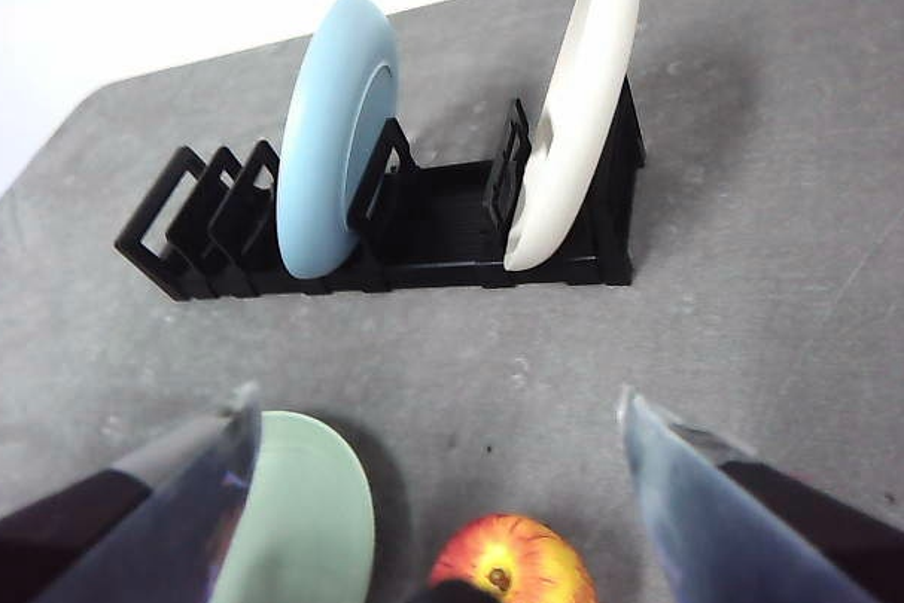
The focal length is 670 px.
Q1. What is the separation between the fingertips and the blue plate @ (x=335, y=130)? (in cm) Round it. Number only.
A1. 29

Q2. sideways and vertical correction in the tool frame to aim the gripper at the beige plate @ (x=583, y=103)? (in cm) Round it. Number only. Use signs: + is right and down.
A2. (6, -4)

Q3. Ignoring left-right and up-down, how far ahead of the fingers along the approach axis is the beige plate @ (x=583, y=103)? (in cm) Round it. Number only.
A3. 20

